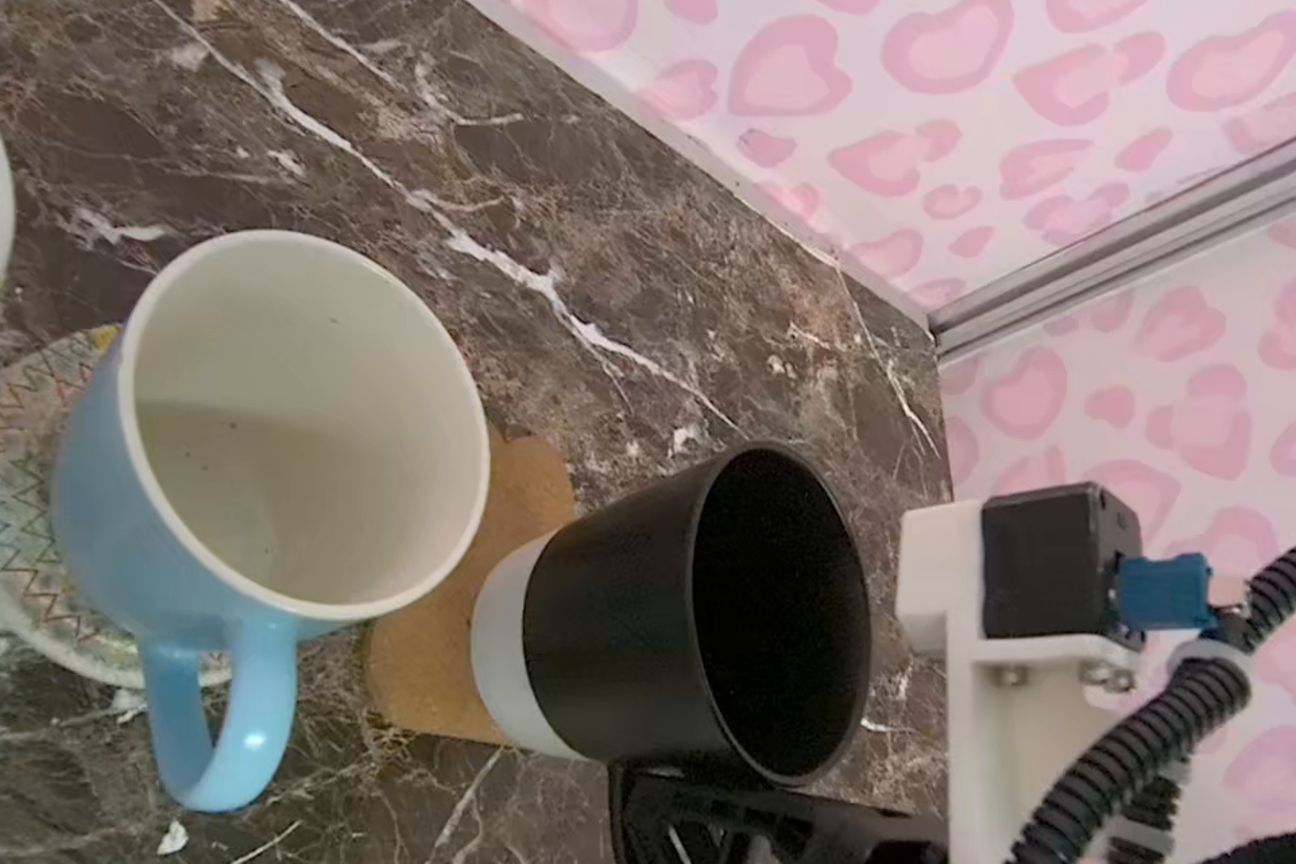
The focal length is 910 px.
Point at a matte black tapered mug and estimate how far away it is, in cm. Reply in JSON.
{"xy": [672, 636], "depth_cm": 22.6}
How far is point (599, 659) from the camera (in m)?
0.25
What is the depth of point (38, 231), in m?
0.27
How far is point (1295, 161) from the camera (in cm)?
59.5
